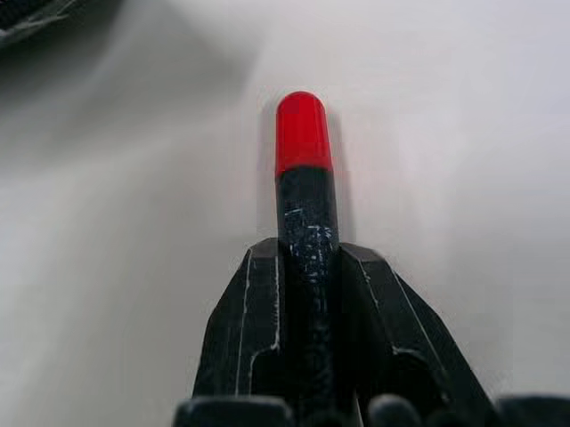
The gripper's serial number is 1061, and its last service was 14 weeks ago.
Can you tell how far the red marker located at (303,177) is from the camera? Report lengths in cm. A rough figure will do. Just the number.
10
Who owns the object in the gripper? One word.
Unknown
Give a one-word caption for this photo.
Gripper
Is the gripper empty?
No, it's holding something.
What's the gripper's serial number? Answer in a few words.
It's 1061.
